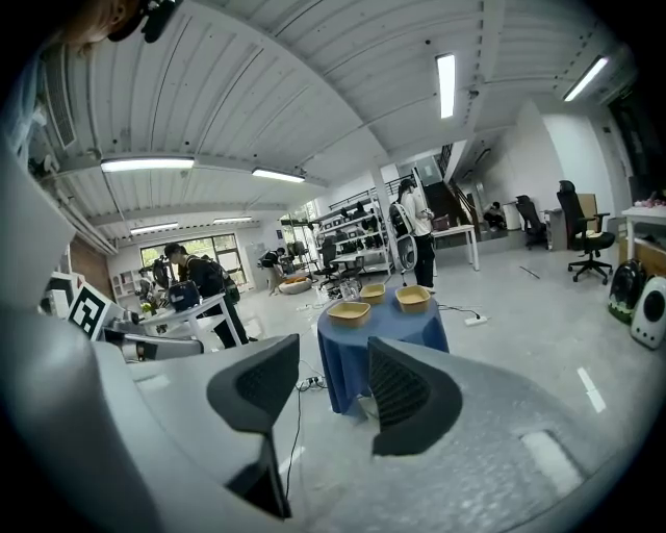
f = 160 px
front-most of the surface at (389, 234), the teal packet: Not in frame.
depth of the surface at (306, 345) (m): 1.6
depth reading for the round table (m): 0.5
